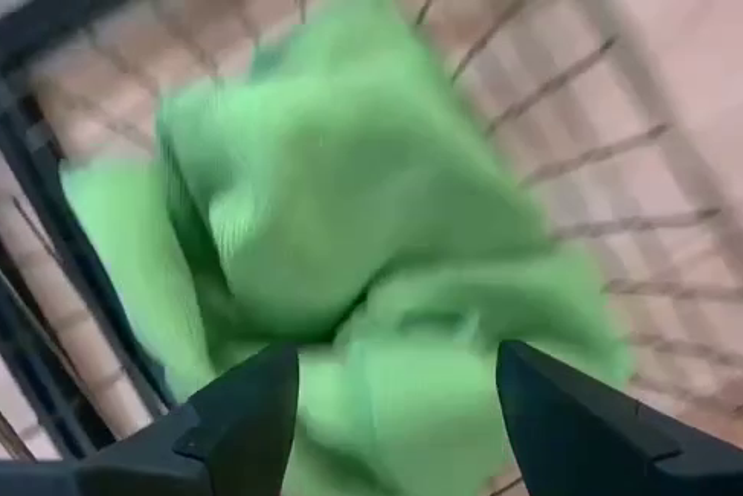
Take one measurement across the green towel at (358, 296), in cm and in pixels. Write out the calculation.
Actual size ≈ 17.1 cm
Edge pixels: (201, 86), (491, 475)
Size in pixels = √((491 - 201)² + (475 - 86)²) = 485 px
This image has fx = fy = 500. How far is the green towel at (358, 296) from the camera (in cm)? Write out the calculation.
Distance = focal length × actual size / size in pixels = 500 × 17.1 / 485 = 17.6 cm
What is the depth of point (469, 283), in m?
0.18
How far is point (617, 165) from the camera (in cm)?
25.1
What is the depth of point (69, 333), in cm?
26.2
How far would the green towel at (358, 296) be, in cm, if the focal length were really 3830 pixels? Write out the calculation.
Distance = focal length × actual size / size in pixels = 3830 × 17.1 / 485 = 135.0 cm
